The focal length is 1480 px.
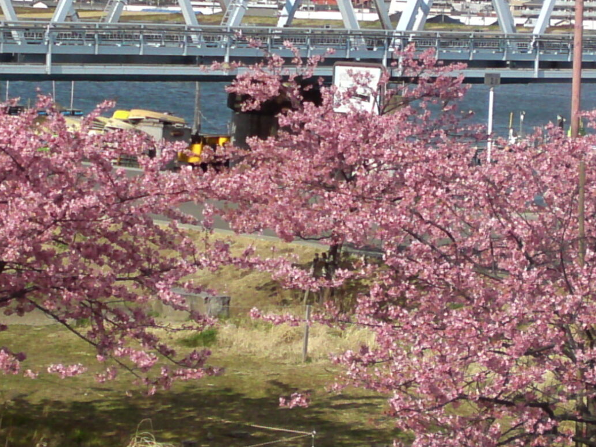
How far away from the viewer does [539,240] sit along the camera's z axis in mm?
13424

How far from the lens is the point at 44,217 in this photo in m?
16.6

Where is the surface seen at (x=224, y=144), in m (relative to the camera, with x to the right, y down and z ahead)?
(-1.53, -1.64, 30.48)

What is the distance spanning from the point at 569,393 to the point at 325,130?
15750 millimetres

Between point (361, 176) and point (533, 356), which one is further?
point (361, 176)

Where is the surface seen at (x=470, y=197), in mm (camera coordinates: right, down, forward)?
(1620, -250, 13846)

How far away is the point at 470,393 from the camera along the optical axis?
43.8ft

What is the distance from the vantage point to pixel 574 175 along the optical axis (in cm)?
1395

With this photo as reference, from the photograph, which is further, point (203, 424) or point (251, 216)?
point (251, 216)

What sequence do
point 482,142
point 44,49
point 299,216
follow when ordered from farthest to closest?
1. point 44,49
2. point 482,142
3. point 299,216

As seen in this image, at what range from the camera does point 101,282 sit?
17200 millimetres

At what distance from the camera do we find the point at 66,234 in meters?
17.4

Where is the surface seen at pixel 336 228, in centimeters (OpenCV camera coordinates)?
(51, 7, 1985)

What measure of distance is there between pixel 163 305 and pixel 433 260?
13.2 m

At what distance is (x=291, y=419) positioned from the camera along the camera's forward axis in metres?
20.7

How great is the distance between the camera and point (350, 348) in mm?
24621

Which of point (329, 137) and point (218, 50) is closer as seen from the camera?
point (329, 137)

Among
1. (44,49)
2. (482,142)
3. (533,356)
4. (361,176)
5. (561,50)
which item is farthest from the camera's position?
(561,50)

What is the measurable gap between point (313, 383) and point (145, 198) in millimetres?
5838

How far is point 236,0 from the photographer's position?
44194 mm

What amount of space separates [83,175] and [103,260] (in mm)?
1245

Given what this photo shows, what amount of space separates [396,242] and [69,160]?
428cm

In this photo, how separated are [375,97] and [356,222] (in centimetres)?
1475
